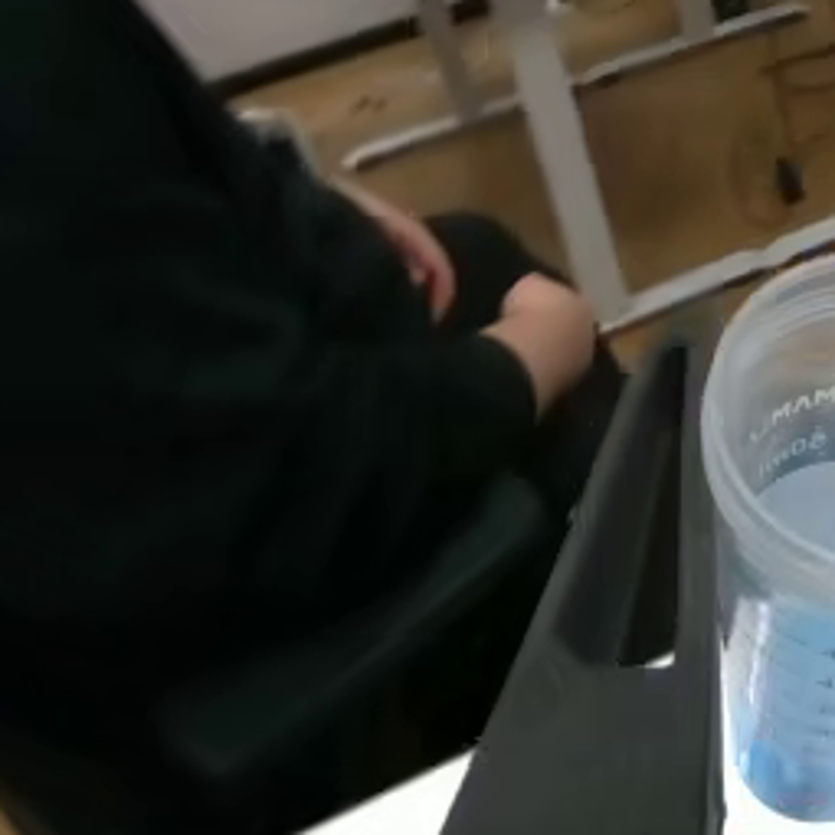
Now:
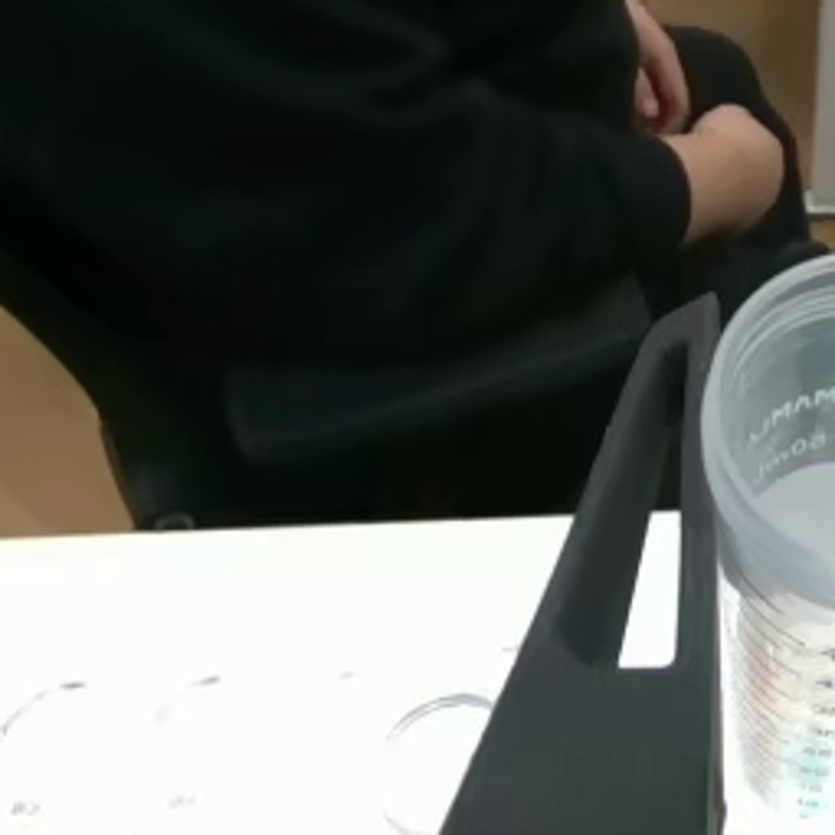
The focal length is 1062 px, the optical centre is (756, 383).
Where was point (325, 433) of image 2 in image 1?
[284, 729]
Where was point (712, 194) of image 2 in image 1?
[545, 366]
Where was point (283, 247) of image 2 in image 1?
[186, 573]
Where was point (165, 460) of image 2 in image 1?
[119, 823]
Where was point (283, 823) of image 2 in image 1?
out of view
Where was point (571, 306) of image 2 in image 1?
[464, 515]
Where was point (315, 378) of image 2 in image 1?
[251, 681]
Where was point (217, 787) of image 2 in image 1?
out of view
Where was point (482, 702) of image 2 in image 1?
out of view
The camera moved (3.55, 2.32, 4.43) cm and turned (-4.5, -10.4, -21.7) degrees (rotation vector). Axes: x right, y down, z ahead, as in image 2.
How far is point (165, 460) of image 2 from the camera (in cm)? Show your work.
Same point in image 1: (119, 823)
Lens distortion: too large to triangulate
Estimated depth ≈ 57.1 cm
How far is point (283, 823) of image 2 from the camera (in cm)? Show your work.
Same point in image 1: out of view, so can't triangulate
Estimated depth ≈ 30.7 cm
